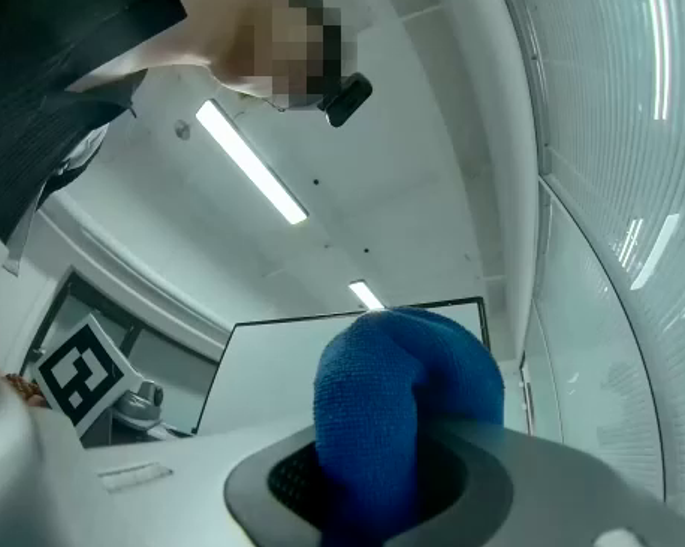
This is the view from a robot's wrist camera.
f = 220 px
<question>Is the blue cloth at x=389, y=441 less than 0.2 meters out from the lens? (yes/no)</question>
<answer>Yes</answer>
<question>How far off is pixel x=537, y=202 from pixel x=205, y=301 (m)? Tell me briefly.</question>
<answer>That's roughly 2.95 meters.</answer>
<question>the depth at pixel x=474, y=251 (m)? Tell me briefly.</question>
<answer>Roughly 2.31 meters from the viewpoint.</answer>
<question>Give me the depth of the whiteboard at x=266, y=375. Report lengths in m. Tell me briefly.</question>
<answer>The camera is 0.85 meters from the whiteboard at x=266, y=375.</answer>
<question>How far does the camera sit from pixel x=404, y=90 (m)? Tell me briefly.</question>
<answer>Looks like 1.36 meters.</answer>
<question>Estimate the distance between the camera and pixel x=392, y=226. Report lengths in m. Tell me briefly.</question>
<answer>2.35 meters, roughly.</answer>
<question>what is distance between the blue cloth at x=389, y=441 and the whiteboard at x=266, y=375
Report lengths in m. Tell me briefly.</question>
<answer>Around 0.92 meters.</answer>
<question>Work out how far pixel x=537, y=202 is from the camera's viewpoint. Report lengths in m. Tell me briefly.</question>
<answer>Depth: 0.85 meters.</answer>
